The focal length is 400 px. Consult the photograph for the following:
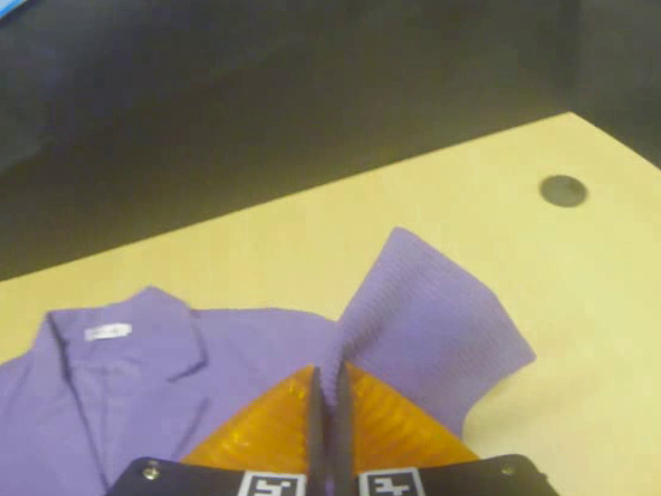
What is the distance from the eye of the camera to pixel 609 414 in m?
0.188

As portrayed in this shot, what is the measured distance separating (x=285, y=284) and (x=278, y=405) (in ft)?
0.799

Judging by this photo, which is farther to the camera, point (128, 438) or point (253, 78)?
point (253, 78)

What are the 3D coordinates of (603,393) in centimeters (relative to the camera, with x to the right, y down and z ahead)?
(18.6, 12.1, 20.1)

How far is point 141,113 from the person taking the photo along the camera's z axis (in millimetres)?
351

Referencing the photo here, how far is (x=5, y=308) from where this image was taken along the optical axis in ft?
1.339

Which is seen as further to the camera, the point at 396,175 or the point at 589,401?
the point at 396,175

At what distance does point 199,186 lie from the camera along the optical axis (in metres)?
0.436

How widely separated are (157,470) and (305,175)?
0.421m

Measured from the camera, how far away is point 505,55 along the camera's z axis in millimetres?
382

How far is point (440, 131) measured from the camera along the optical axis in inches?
17.74

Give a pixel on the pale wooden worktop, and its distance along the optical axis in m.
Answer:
[638, 338], 0.218 m

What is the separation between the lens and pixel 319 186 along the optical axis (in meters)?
0.474

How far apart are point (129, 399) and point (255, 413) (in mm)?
212

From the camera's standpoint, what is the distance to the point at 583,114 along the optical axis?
460 mm

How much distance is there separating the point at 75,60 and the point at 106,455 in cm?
40.5

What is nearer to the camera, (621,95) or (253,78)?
(253,78)

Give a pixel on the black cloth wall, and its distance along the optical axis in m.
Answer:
(277, 62), 0.343 m

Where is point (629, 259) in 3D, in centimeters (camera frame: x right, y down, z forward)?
(26.5, 2.1, 27.1)
